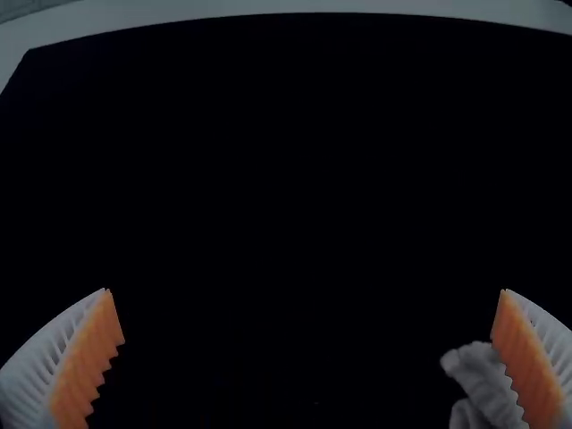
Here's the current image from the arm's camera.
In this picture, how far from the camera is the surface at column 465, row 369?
28.2 cm.
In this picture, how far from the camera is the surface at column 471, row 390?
27.2 cm.
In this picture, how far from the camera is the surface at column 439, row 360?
28.8 cm.
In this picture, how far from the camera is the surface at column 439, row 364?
28.6 cm.
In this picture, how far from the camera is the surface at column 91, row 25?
64.2 cm.
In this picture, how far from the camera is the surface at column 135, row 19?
64.7 cm.
